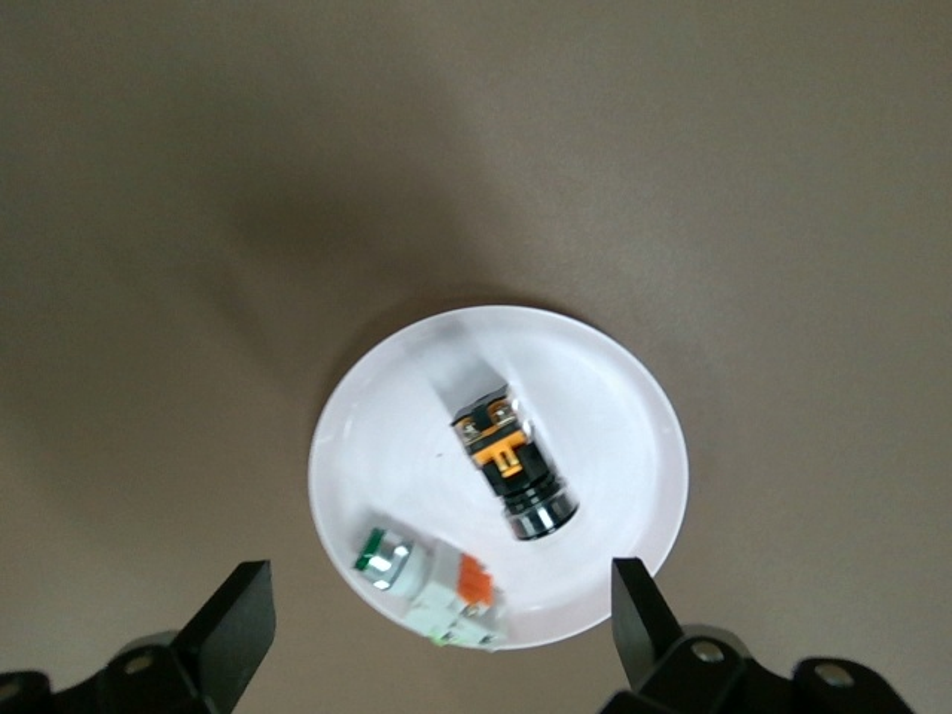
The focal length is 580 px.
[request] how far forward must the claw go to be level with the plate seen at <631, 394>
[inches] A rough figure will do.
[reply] 5
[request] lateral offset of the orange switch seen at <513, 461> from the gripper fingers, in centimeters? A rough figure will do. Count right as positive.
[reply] +3
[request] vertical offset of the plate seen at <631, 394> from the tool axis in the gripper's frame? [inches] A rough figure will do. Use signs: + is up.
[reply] +1
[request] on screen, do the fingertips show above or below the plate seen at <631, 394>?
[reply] below
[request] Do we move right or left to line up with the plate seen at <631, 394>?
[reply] right
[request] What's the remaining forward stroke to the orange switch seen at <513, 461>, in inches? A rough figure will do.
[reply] 4
